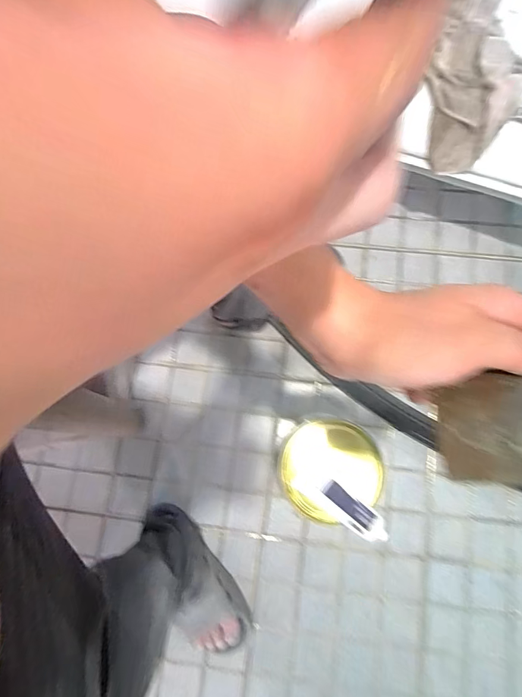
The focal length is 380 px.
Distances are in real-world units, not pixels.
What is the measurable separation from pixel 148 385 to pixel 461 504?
2.191 feet

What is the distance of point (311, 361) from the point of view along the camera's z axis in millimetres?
795

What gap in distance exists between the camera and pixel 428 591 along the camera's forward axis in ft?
2.291

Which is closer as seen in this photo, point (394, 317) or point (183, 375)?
point (394, 317)

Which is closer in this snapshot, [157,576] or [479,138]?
[157,576]

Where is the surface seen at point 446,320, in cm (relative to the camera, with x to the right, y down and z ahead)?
(8.8, -1.3, 17.8)

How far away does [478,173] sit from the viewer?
690 mm

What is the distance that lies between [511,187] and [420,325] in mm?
686

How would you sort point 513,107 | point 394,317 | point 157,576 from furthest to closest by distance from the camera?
point 513,107 → point 157,576 → point 394,317

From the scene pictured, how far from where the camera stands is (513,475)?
0.559ft

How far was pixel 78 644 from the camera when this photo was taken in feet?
0.965

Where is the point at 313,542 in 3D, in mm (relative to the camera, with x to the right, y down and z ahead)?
(102, 373, 725)

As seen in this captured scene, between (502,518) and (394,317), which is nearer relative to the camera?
(394,317)

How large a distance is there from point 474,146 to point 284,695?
40.75 inches

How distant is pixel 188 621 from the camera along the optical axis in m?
0.666

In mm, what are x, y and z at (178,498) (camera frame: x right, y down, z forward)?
(-162, 298, 760)

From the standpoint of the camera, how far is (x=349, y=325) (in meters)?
0.191

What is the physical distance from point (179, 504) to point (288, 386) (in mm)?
316

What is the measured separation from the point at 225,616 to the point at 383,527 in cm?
35.4

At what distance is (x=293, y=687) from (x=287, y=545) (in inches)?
9.17

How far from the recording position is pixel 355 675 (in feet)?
2.227

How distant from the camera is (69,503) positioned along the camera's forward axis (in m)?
0.781

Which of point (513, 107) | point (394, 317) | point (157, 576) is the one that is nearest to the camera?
point (394, 317)
